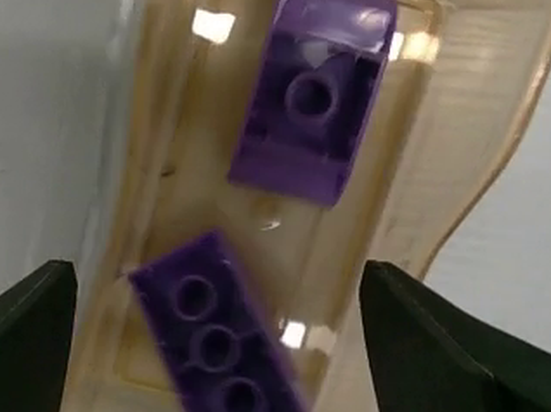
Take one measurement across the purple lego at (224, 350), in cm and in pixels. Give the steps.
Physical size: about 3.0 cm
Edge pixels: (170, 373), (269, 332)
Apparent size = sqrt((269 - 170)^2 + (373 - 332)^2) = 107 px
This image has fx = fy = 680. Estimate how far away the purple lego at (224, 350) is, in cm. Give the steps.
Distance = focal length * physical size / apparent size = 680 * 3.0 / 107 = 19.1 cm
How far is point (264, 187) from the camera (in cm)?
18.3
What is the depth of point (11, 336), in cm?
10.3
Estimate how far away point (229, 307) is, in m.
0.190
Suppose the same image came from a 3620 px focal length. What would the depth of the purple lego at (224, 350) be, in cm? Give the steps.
Distance = focal length * physical size / apparent size = 3620 * 3.0 / 107 = 101.5 cm
